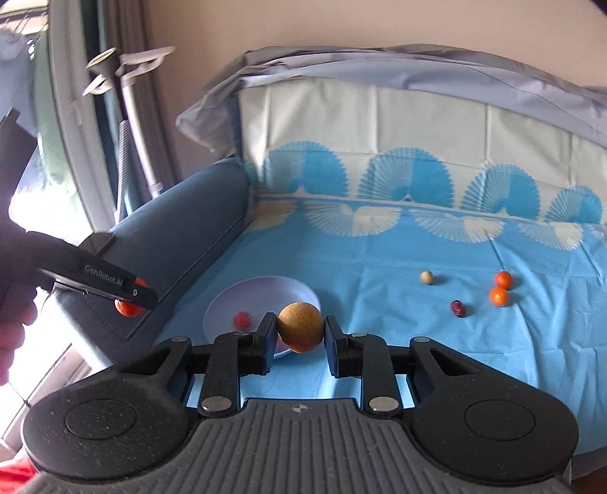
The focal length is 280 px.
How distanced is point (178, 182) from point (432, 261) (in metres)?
1.063

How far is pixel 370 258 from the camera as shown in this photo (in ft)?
1.948

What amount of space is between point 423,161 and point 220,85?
618 mm

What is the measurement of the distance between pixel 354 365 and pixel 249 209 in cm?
75.1

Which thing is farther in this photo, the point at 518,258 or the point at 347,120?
the point at 347,120

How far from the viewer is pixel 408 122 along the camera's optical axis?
649mm

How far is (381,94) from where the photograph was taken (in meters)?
0.640

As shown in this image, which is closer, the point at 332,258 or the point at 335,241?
the point at 332,258

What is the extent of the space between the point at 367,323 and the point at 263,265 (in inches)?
10.51

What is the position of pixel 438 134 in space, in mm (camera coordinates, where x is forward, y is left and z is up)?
(637, -358, 316)

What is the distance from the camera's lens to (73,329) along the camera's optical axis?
32.2cm

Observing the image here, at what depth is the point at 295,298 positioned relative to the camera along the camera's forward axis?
50.0cm

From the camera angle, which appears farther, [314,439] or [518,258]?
[518,258]

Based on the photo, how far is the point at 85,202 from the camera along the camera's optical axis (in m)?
0.945

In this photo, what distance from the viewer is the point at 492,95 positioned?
532 millimetres

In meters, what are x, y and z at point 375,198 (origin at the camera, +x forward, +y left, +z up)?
(0.753, -0.201, 0.153)

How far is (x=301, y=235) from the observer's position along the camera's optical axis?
705mm

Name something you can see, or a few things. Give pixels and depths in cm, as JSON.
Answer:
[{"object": "tan round fruit", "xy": [300, 326], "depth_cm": 12.3}, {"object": "plate", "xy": [265, 289], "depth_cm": 52.6}, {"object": "white stand", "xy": [134, 113], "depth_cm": 73.3}]
